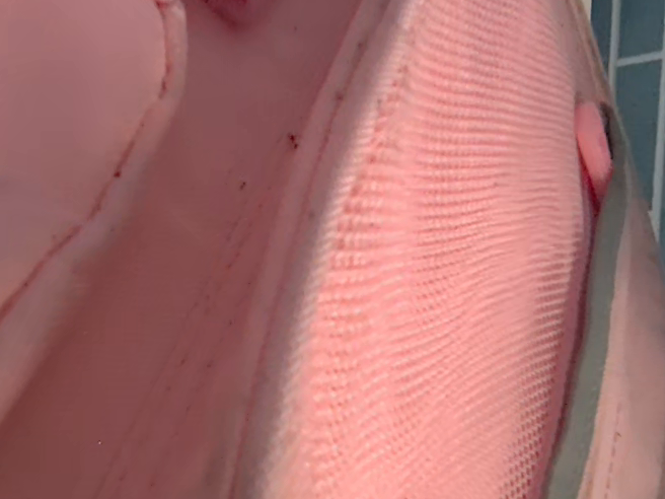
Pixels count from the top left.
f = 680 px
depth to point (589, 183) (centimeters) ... 18.2
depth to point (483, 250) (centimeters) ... 13.6
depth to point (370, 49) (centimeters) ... 10.7
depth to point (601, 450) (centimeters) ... 15.1
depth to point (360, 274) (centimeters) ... 10.0
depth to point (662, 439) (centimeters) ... 18.2
